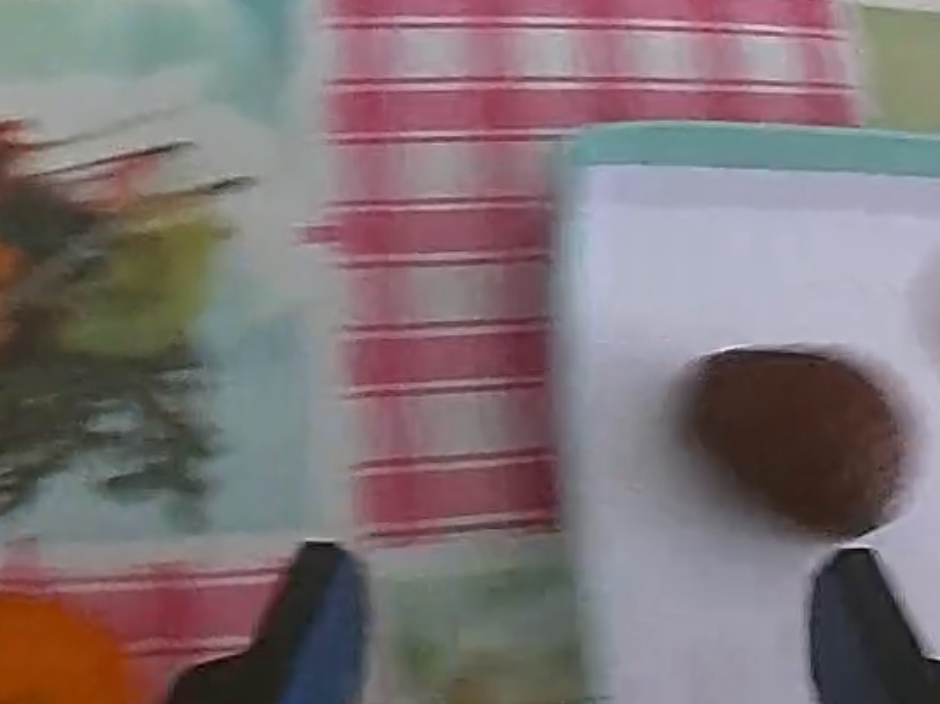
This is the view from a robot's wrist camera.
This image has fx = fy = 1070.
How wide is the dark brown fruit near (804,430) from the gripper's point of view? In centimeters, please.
3
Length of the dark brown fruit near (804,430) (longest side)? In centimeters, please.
5
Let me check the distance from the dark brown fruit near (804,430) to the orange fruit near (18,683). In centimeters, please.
14
